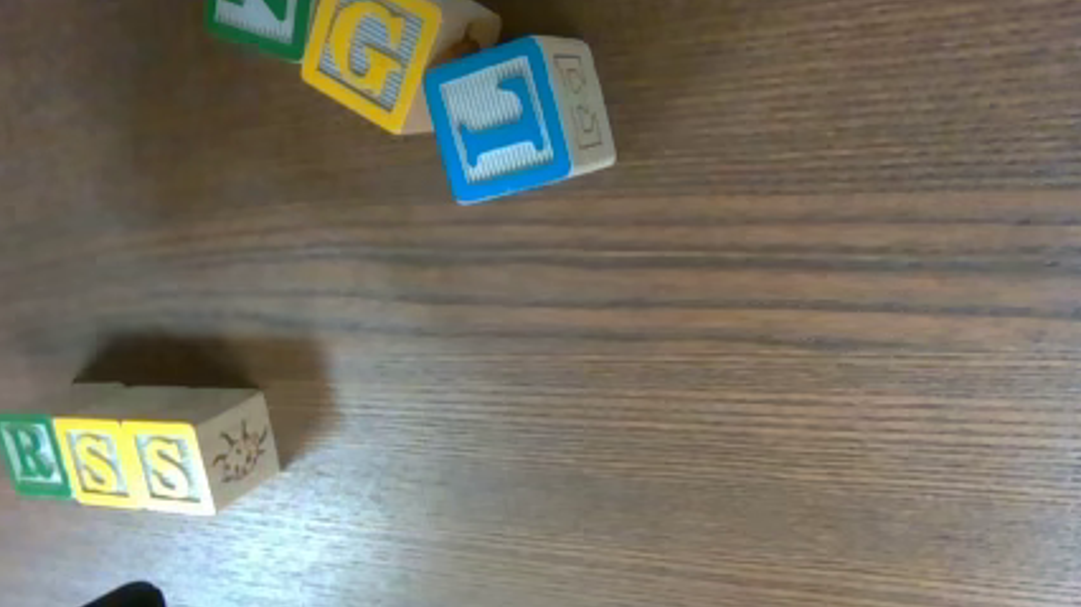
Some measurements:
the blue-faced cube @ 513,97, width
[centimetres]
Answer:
3.9 cm.
